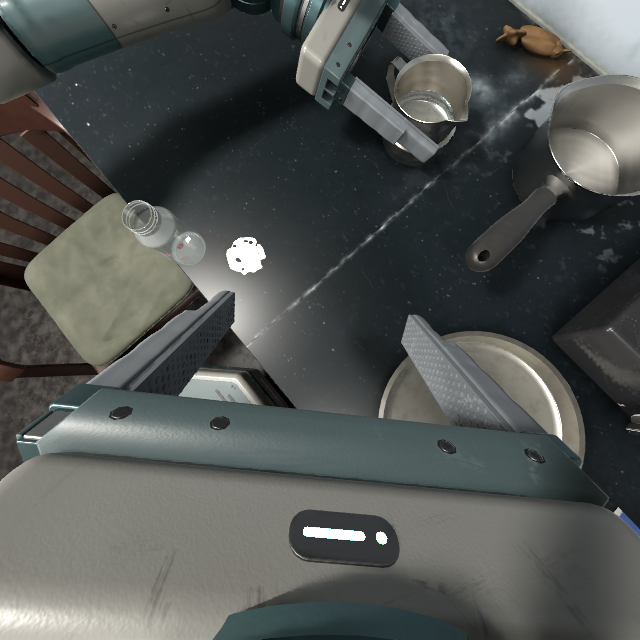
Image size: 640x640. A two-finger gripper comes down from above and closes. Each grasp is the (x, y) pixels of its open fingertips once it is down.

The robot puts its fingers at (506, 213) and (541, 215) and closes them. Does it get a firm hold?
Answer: No

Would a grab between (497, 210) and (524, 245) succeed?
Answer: Yes

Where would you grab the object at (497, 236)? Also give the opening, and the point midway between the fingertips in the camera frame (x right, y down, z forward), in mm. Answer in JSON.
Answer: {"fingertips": [[507, 201], [536, 233]], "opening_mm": 48, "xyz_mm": [224, -114, 306]}

